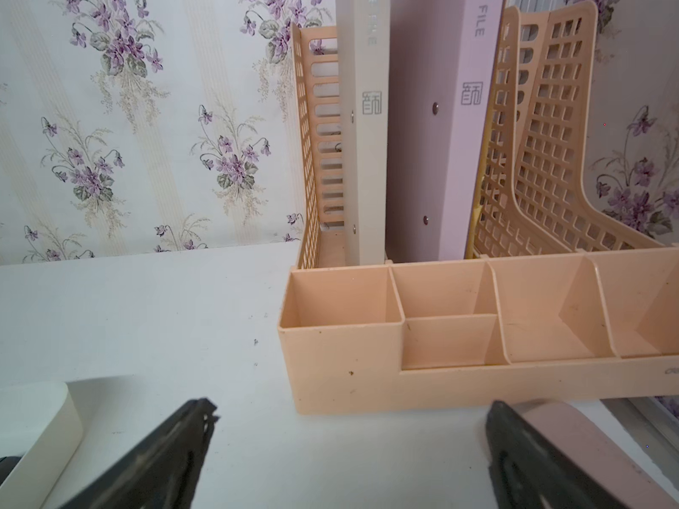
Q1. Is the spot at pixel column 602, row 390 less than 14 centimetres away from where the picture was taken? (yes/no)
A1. No.

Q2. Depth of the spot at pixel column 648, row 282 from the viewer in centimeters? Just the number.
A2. 24.3

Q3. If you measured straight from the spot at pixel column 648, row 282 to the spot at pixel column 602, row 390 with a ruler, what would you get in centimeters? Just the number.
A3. 9.9

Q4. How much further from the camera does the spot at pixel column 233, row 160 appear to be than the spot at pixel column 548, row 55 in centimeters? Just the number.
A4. 11.4

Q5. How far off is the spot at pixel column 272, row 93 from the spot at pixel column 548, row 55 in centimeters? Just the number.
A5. 37.5

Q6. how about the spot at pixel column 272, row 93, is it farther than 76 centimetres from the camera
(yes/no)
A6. No.

